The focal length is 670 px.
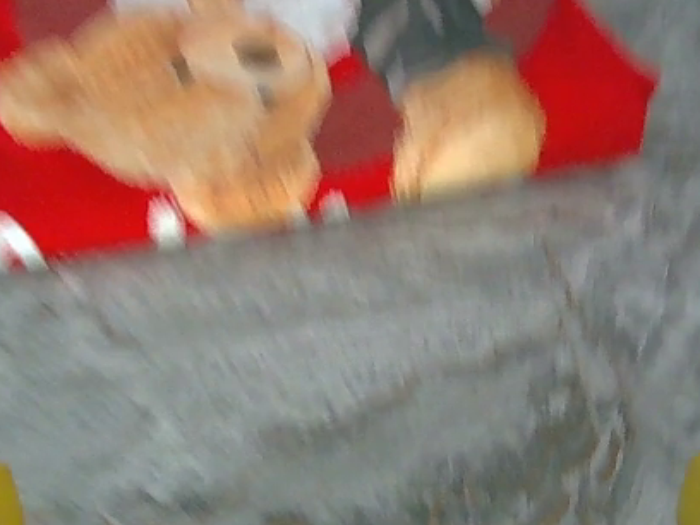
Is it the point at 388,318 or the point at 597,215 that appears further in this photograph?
the point at 597,215

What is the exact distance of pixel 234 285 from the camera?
0.780ft

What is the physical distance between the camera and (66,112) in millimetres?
251

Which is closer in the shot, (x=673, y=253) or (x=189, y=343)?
(x=189, y=343)

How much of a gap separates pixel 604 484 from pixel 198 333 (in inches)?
5.35

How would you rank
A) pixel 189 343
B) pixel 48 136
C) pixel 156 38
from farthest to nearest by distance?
pixel 156 38
pixel 48 136
pixel 189 343

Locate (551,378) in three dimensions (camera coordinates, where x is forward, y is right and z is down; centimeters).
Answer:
(22.1, 6.6, 3.8)

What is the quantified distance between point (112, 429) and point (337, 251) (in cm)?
9.7

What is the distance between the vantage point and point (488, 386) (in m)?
0.218

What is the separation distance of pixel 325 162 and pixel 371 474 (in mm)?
107

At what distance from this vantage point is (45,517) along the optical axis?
0.627 ft

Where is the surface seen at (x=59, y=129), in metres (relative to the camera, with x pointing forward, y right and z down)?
(0.246, -0.109, -0.050)

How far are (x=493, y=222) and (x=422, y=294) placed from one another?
0.146ft

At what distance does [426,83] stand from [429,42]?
2.7 centimetres

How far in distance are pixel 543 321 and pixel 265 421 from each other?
10.0 cm

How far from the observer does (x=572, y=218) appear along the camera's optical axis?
0.855ft

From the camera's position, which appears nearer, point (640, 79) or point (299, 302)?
point (299, 302)

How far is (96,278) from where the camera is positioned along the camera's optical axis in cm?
23.8

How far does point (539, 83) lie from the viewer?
251 mm

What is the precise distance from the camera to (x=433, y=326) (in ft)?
0.758

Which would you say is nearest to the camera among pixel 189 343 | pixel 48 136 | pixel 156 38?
pixel 189 343

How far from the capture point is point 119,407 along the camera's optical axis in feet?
0.691

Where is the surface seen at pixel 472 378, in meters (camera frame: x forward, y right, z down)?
(0.220, 0.040, 0.038)
